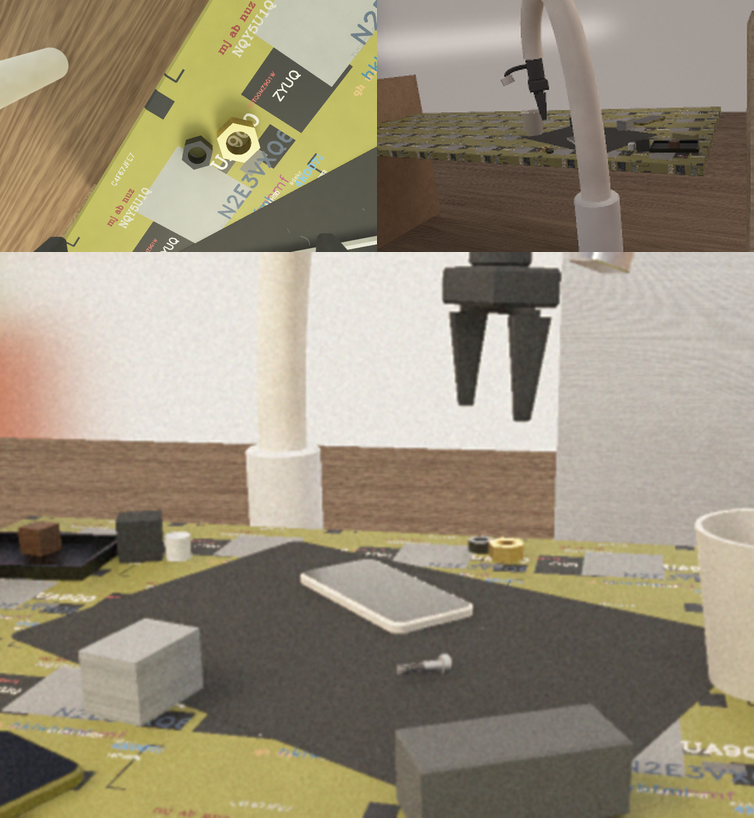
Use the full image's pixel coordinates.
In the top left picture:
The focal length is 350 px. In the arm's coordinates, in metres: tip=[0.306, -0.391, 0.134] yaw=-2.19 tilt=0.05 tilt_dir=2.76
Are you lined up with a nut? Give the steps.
Nut: at (199, 160)
Spot straight below the gripper: (198, 143)
Error right in the picture ≈ 0.000 m
Error up in the picture ≈ -0.014 m
Picture right, in the arm's axes = (cos(yaw), sin(yaw)) = (cos(-2.19), sin(-2.19)) = (-0.580, -0.814)
Picture up, in the arm's axes = (-sin(yaw), cos(yaw)) = (0.814, -0.580)
Move = error right × picture right + error up × picture up = 0.000 × (-0.580, -0.814) + (-0.014) × (0.814, -0.580) = (-0.011, 0.008) m
Goal = tip + move = (0.306, -0.391) + (-0.011, 0.008) = (0.295, -0.383) m
Length of the move = √((-0.011)² + 0.008²) = 0.014 m
Lined up (within 0.02 m)? 0.014 < 0.02, so yes
